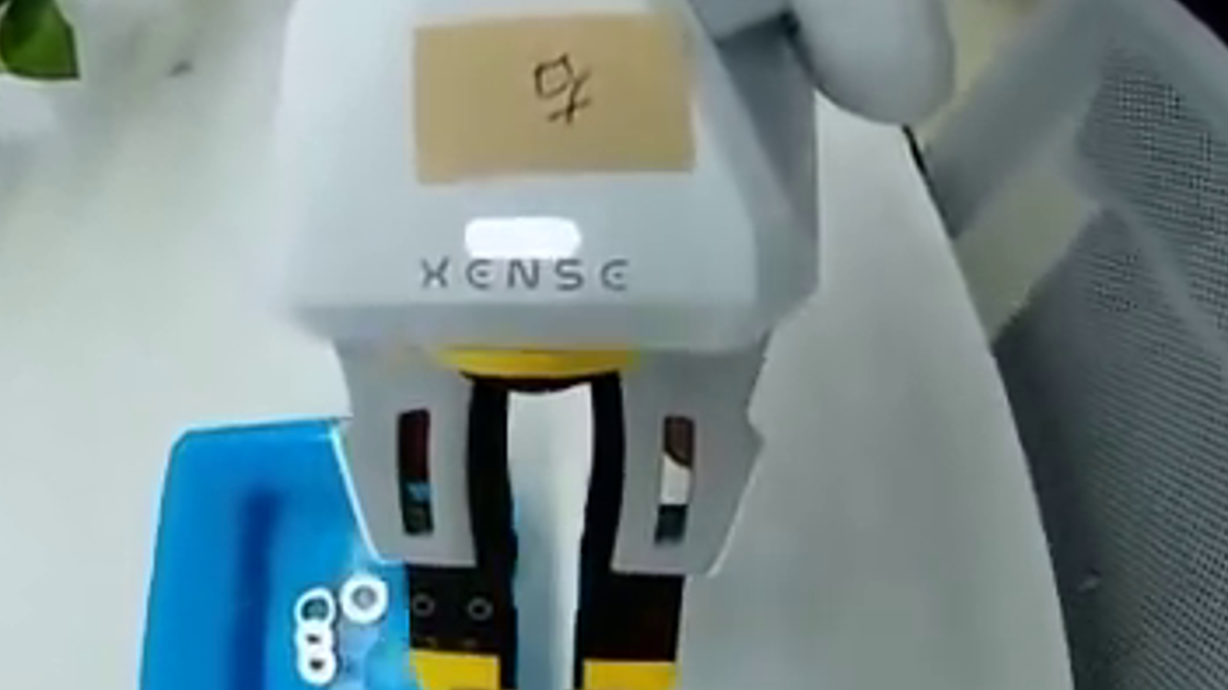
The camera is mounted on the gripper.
Question: A puck slides from the blue container located at (267, 670) horizontally toward the right border of the image. Will it go over the image's central vertical line?
Answer: Yes

Question: If the frame stays fixed, which way must the picture move to put the blue container located at (267, 670) in the centre, right or left?
Answer: Right

